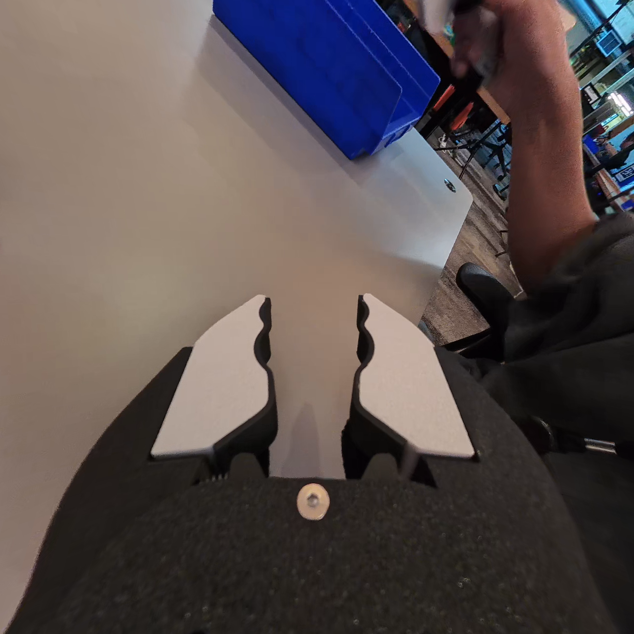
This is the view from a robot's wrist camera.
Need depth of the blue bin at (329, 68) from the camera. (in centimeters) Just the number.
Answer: 32.2
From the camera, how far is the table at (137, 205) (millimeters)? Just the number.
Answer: 196
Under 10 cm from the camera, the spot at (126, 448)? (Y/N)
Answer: Y
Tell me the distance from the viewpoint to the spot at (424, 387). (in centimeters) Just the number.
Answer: 7.7
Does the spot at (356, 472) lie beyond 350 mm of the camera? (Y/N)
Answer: N
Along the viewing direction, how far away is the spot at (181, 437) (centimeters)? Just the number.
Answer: 6.4
